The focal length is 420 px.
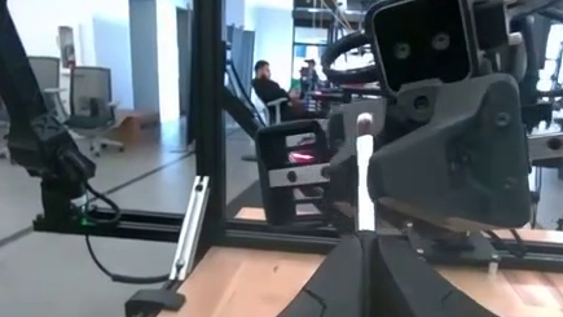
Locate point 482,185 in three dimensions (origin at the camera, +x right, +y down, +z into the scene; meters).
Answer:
(0.079, 0.011, 0.158)

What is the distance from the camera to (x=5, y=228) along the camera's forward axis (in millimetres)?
2802

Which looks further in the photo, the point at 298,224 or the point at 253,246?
the point at 253,246

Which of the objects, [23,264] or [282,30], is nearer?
[23,264]

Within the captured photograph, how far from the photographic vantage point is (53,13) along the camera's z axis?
4.618m

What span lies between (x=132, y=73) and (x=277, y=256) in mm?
5073

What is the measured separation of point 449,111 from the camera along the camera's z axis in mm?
165

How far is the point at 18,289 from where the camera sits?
81.98 inches

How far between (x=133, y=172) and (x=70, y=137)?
3440 mm

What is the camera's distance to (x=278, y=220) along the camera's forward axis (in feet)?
0.780

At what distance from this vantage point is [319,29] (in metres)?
4.719

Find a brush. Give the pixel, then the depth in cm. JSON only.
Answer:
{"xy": [364, 170], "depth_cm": 13.2}

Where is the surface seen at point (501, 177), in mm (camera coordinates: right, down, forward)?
(86, 7, 155)

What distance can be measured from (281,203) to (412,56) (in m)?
0.105

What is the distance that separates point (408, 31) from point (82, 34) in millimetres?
5205

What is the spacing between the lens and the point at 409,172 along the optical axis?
5.41 inches

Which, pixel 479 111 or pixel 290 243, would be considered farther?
pixel 290 243

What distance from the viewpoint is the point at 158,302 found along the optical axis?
0.469 m
